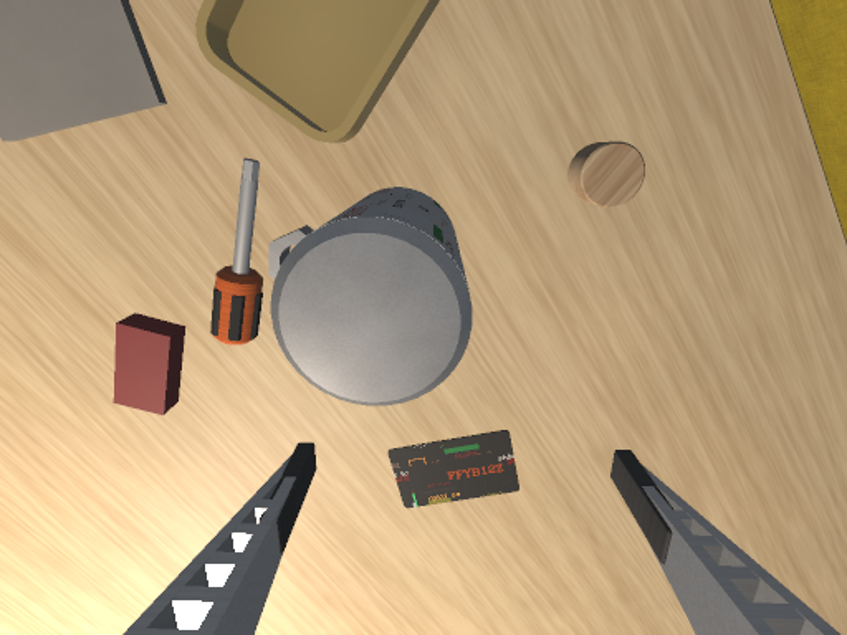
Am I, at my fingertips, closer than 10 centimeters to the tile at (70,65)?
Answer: no
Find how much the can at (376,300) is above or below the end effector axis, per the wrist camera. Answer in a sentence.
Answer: Moving 4 centimeters up aligns it.
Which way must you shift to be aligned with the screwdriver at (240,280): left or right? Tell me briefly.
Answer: Left, no doubt.
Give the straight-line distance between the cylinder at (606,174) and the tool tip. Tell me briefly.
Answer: About 16 centimeters from the cylinder at (606,174).
